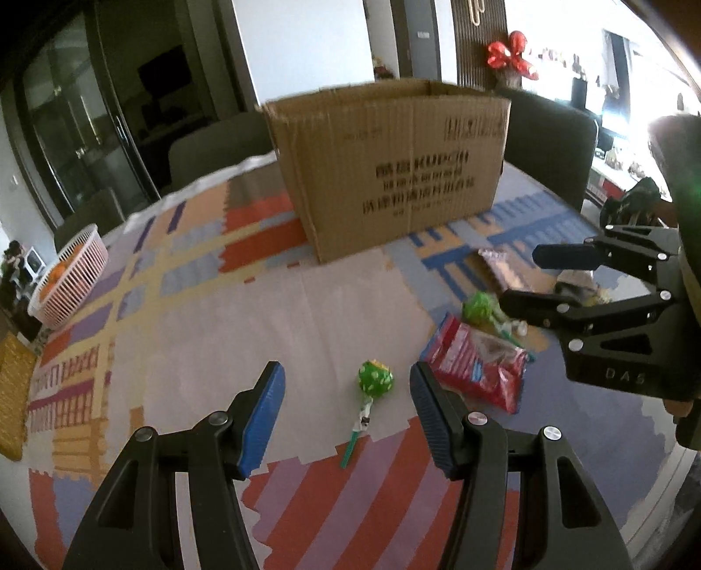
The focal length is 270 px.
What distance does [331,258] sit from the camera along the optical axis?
0.263 metres

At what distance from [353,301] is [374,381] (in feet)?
0.286

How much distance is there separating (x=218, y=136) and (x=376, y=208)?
61.9cm

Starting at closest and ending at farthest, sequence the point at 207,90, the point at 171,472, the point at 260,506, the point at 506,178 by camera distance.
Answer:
the point at 171,472 → the point at 260,506 → the point at 506,178 → the point at 207,90

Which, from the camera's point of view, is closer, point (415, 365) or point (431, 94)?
point (415, 365)

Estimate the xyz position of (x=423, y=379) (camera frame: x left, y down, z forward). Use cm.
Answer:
(-3.0, 3.2, 9.9)

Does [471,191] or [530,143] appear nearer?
[471,191]

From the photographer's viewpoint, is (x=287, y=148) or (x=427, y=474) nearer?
(x=427, y=474)

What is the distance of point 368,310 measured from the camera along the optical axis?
0.226m

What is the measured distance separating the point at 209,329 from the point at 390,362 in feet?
0.567

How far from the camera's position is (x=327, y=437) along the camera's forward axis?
164 mm

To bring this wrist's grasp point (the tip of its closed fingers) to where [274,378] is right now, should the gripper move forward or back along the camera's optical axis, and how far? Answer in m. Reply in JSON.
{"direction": "back", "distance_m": 0.027}

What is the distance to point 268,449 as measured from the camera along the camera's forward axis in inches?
6.37

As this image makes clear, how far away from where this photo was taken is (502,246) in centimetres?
25.3

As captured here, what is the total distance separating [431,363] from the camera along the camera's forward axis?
17.4 centimetres

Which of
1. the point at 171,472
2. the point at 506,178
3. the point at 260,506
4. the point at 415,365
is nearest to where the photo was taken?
the point at 171,472

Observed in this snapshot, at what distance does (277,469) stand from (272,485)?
0.041ft

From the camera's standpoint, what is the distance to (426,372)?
103 mm

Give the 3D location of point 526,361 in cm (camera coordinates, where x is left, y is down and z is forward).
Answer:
(-13.7, 4.9, 16.9)

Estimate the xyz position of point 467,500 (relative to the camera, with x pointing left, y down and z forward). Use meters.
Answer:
(-0.028, 0.047, 0.045)

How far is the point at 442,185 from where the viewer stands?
0.784ft

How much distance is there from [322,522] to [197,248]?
1.163ft

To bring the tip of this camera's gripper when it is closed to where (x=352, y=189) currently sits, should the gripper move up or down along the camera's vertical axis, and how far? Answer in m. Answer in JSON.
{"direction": "up", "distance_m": 0.125}

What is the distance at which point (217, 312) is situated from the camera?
25.0cm

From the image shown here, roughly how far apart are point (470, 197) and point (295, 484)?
1.028 feet

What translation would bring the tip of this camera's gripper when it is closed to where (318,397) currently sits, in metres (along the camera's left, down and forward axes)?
(0.021, 0.036, 0.053)

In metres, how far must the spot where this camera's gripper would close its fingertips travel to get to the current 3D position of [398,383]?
0.068
